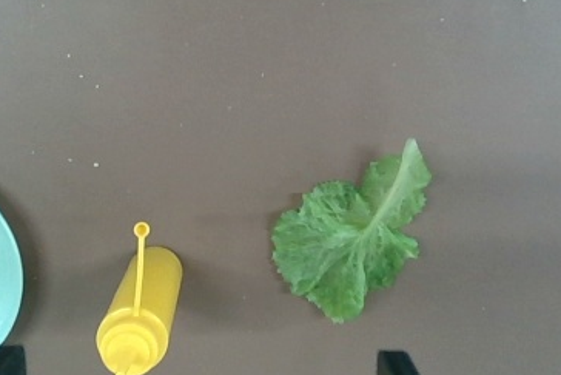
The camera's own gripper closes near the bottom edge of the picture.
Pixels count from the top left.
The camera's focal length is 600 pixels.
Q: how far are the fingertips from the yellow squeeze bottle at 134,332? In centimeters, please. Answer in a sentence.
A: The yellow squeeze bottle at 134,332 sits 23.8 centimeters from the gripper's fingertips.
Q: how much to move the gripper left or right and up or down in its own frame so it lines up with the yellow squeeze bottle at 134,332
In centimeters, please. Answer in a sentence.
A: To center the yellow squeeze bottle at 134,332 on the tool axis, the gripper moves 5.9 centimeters left and 8.6 centimeters down.
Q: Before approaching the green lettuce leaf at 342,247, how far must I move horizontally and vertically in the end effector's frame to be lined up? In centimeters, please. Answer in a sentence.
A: To line the gripper up with the green lettuce leaf at 342,247 in its own frame, it should move 9.9 centimeters right and 7.0 centimeters down.
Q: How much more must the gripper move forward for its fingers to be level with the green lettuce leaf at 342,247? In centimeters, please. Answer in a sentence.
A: The green lettuce leaf at 342,247 lies ahead of the gripper tips, along the gripper axis, by 35.0 centimeters.
